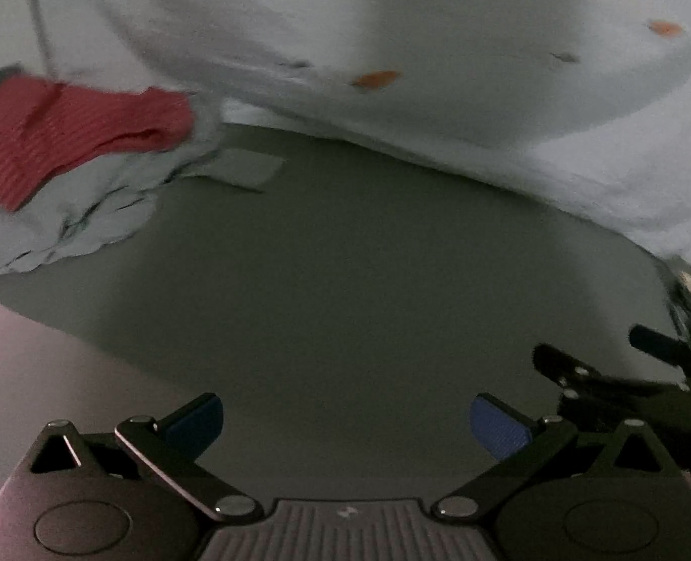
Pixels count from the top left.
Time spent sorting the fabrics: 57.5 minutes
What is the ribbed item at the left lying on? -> A crumpled grey cloth
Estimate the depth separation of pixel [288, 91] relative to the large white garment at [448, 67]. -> About 9.5cm
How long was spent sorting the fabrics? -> Sorting the fabrics took 57.5 minutes.
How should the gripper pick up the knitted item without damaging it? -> Pinch a thick fold gently and lift slowly so the knit doesn't snag or stretch.
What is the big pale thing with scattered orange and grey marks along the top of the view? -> It is a large piece of white fabric with a sparse leaf-like print.
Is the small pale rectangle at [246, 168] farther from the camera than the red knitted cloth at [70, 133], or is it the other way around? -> The small pale rectangle
